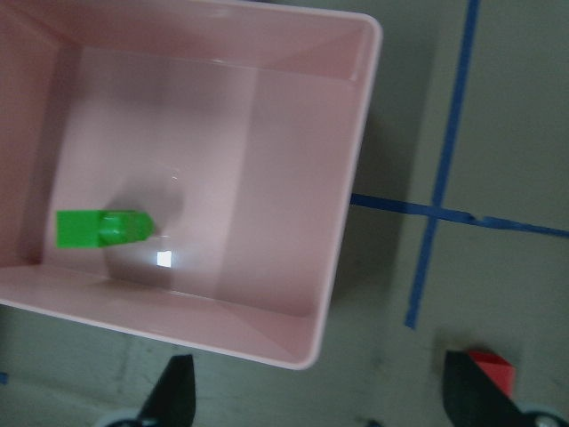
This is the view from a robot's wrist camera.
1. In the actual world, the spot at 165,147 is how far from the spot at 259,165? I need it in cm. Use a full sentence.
Measured point to point, the spot at 165,147 and the spot at 259,165 are 9.1 centimetres apart.
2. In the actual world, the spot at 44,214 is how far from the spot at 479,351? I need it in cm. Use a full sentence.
Measured point to point, the spot at 44,214 and the spot at 479,351 are 42.3 centimetres apart.
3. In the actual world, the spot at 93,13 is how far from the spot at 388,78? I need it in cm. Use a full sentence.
Measured point to point, the spot at 93,13 and the spot at 388,78 are 25.2 centimetres apart.
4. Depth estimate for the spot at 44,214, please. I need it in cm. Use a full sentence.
Seen from the camera, the spot at 44,214 lies at a depth of 40.5 centimetres.
